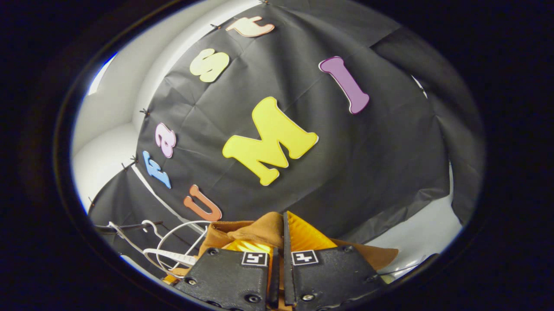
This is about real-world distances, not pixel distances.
1. Give me the direct distance from the point at (378, 218) to the point at (237, 193).
Roughly 41.6 inches.
2. Length of the straight line joining the point at (371, 146) and the point at (294, 115)?
Roughly 16.5 inches.
3. What's the z-distance of the point at (174, 145) from the camera?
Roughly 24.3 inches.
4. How long would a straight line from the point at (319, 84) to the point at (263, 188) be?
Roughly 23.5 inches.
5. From the camera's point of view, is the point at (319, 84) or the point at (263, 188) farther away?
The point at (263, 188).
